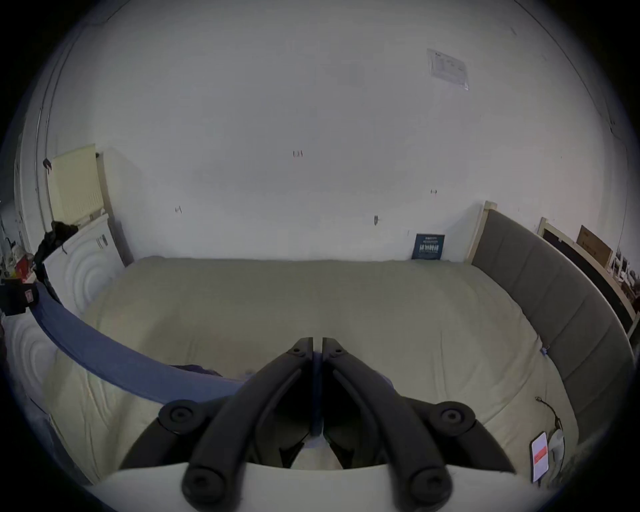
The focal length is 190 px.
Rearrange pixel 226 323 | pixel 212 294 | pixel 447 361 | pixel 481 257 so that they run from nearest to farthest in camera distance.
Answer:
pixel 447 361 < pixel 226 323 < pixel 212 294 < pixel 481 257

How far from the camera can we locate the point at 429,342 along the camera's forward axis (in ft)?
1.464

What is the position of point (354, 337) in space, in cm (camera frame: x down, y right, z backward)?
(22.4, 9.4, -48.7)

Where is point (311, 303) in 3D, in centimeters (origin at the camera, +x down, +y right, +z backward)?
(15.6, -3.0, -61.5)

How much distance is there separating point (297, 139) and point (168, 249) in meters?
0.949

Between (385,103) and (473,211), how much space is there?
0.684 metres

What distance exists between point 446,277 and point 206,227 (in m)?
1.157

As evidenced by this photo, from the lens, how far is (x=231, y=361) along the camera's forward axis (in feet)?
1.329

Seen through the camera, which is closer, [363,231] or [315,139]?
[315,139]

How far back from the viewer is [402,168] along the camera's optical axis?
69.1 centimetres

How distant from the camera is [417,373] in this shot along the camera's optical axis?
14.61 inches

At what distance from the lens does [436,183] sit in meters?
0.710

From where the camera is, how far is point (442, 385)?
12.84 inches

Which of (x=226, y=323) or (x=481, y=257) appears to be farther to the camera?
(x=481, y=257)

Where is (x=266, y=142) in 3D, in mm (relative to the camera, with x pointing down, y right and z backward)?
(-455, -215, -647)

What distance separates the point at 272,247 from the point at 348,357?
2.740 feet

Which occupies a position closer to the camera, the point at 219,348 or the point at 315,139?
the point at 219,348

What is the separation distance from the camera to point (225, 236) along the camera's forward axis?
85.2 cm

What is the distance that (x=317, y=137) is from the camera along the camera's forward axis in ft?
2.106

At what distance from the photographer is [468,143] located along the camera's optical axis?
59.4 cm

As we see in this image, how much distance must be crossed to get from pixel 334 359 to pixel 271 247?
0.837m

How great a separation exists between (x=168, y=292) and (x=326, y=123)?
0.936 meters

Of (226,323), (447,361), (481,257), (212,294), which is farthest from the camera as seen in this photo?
(481,257)
